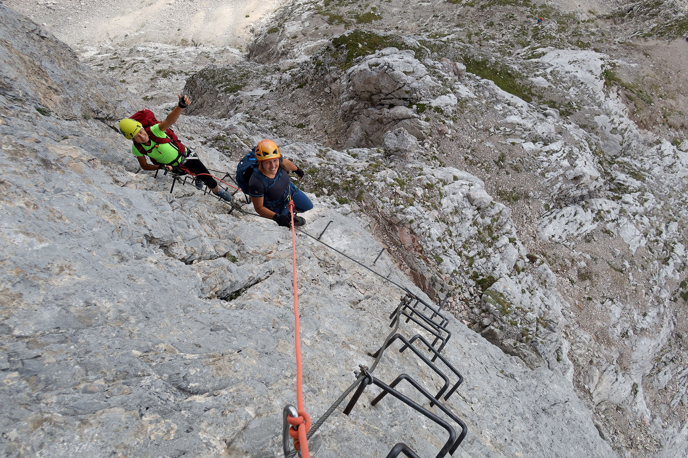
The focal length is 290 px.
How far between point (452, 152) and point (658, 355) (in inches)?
560

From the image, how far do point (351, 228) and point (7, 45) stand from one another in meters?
9.97

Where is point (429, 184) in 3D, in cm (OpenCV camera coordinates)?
(387, -201, 1335)

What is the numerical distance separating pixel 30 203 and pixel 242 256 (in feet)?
10.7

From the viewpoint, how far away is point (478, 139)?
55.6ft

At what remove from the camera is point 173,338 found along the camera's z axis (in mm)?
3621

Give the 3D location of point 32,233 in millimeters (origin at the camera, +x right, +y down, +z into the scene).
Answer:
(-3797, 55, 3584)

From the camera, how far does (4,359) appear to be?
2412mm

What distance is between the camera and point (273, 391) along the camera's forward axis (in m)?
3.53

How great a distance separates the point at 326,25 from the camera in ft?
107

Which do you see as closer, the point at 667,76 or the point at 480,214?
the point at 480,214

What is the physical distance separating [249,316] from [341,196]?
8.27 metres

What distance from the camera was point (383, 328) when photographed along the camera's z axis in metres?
6.24

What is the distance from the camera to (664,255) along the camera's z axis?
661 inches

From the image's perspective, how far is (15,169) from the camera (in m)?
4.21

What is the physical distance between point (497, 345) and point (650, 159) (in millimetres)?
21000

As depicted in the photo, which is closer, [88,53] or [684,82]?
[684,82]

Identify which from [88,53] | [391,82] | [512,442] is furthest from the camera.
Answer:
[88,53]

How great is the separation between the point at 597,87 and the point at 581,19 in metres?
17.2

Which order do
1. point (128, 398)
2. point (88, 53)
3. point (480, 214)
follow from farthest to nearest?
point (88, 53)
point (480, 214)
point (128, 398)

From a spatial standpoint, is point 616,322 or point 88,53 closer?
point 616,322

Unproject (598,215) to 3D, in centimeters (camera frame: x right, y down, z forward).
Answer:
(1451, -79, 1677)

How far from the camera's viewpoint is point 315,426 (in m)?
2.60
